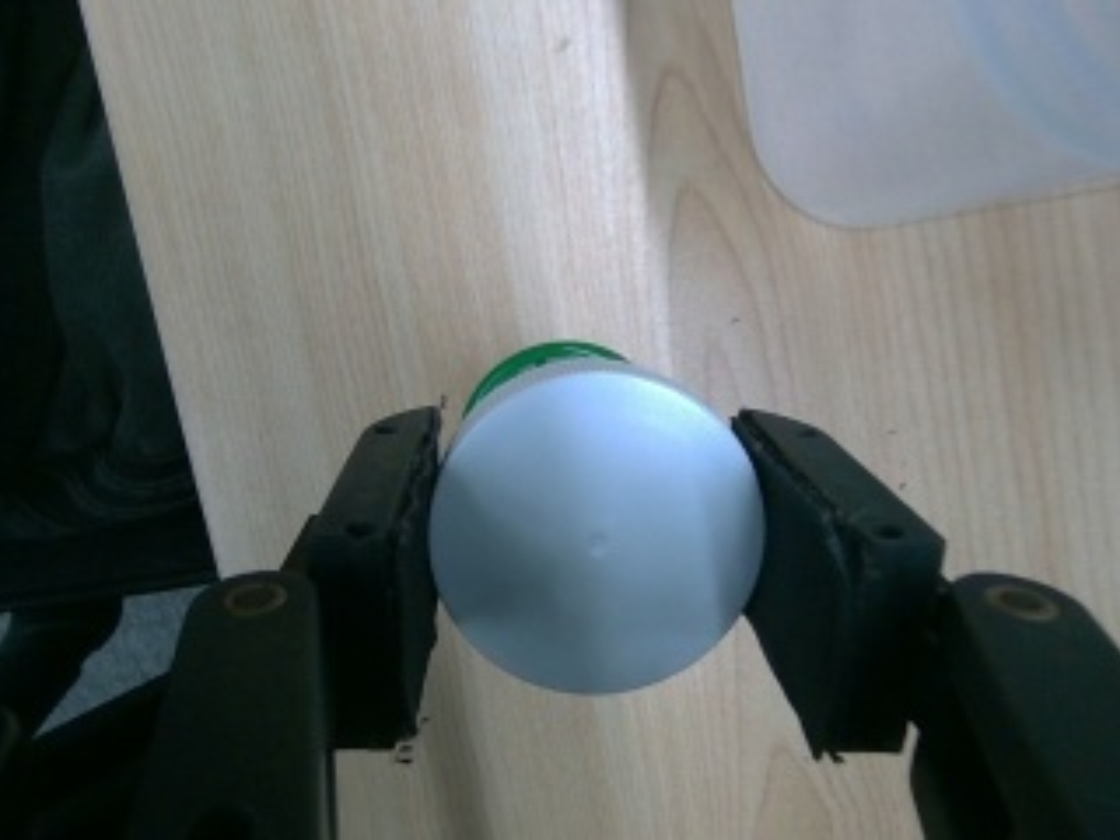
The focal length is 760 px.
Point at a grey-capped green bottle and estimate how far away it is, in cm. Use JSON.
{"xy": [586, 547], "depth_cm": 8.7}
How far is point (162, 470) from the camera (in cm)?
29.5
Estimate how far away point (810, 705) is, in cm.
7.8
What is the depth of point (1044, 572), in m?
0.198
